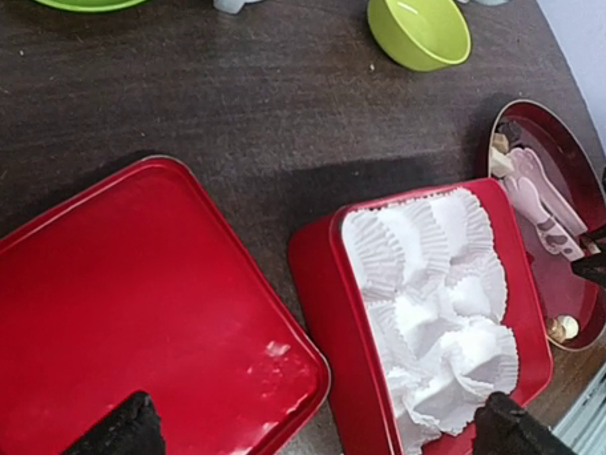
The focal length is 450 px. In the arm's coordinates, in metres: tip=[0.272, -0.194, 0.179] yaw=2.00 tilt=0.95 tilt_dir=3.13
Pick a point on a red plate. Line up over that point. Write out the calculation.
Red plate: pixel (130, 289)
Where the gripper would land: (165, 383)
Error right in the picture ≈ -0.025 m
Error up in the picture ≈ 0.051 m
Picture right, in the arm's axes = (cos(yaw), sin(yaw)) = (cos(2.00), sin(2.00)) = (-0.416, 0.909)
Picture up, in the arm's axes = (-sin(yaw), cos(yaw)) = (-0.909, -0.416)
Move = error right × picture right + error up × picture up = -0.025 × (-0.416, 0.909) + 0.051 × (-0.909, -0.416) = (-0.036, -0.044) m
Goal = tip + move = (0.272, -0.194) + (-0.036, -0.044) = (0.236, -0.238) m
Length of the move = √((-0.036)² + (-0.044)²) = 0.057 m
Lined up to begin with (within 0.02 m)? 0.057 ≥ 0.02, so no
